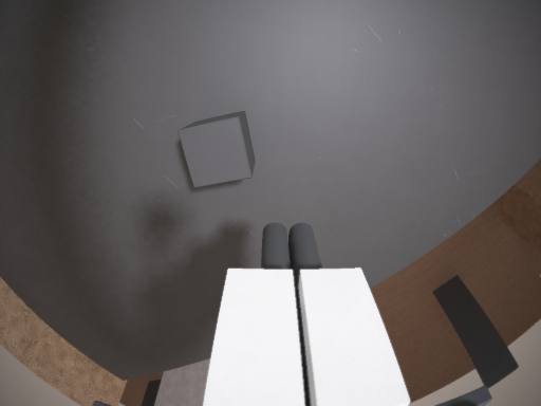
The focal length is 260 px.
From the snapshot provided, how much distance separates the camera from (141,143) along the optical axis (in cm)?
25.8

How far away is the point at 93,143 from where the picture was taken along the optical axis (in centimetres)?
25.6

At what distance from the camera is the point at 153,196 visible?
286 mm

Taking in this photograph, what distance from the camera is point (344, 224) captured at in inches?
11.86

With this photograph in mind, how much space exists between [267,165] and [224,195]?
0.059 meters

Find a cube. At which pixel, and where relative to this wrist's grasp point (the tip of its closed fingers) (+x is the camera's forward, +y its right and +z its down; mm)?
(218, 149), offset (73, -52, -63)

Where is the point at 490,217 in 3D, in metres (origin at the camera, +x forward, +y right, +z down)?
(1.312, 1.495, 0.097)

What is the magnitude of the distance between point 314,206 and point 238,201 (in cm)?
8.6

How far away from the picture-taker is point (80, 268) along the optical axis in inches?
13.50

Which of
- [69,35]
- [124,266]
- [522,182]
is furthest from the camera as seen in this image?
[522,182]

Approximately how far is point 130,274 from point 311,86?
0.352 metres

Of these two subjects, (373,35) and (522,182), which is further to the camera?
(522,182)

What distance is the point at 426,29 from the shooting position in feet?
0.651

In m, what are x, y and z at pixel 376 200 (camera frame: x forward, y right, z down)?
(0.287, 0.125, -0.003)

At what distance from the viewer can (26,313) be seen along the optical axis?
40.8cm

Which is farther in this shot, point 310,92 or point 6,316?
point 6,316

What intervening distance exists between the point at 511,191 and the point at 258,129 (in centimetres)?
164.4

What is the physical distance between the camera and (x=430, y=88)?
0.747 ft
